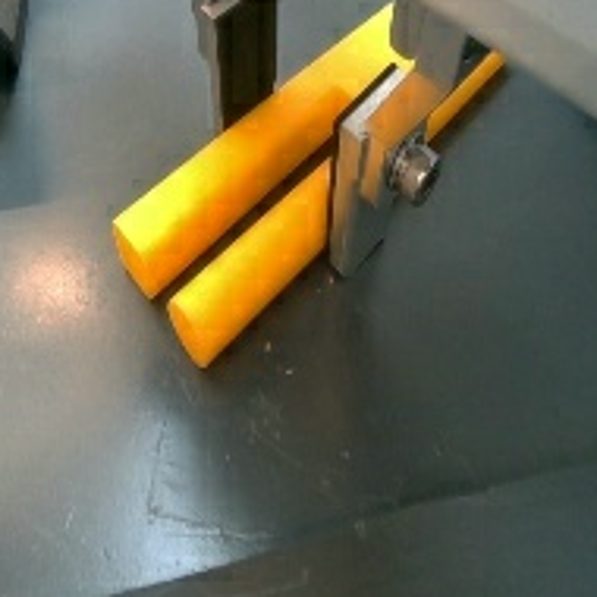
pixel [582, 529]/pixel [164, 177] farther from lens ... pixel [164, 177]
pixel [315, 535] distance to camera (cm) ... 10.8
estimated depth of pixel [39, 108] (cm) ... 16.4
